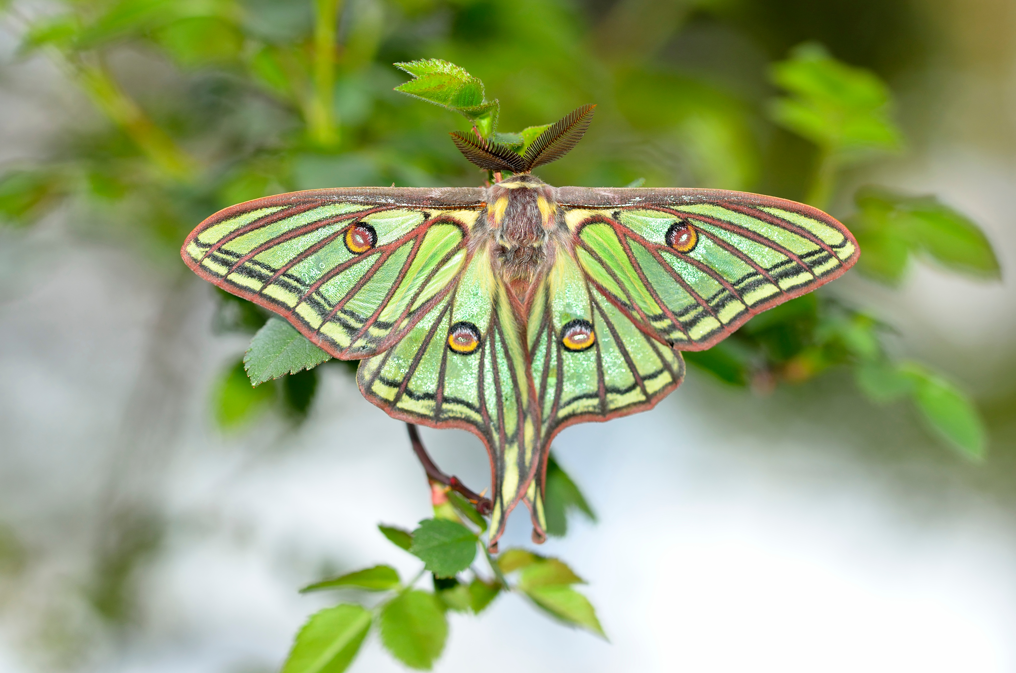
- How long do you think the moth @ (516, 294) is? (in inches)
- 3.0 inches.
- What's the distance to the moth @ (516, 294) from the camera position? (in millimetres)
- 100 millimetres.
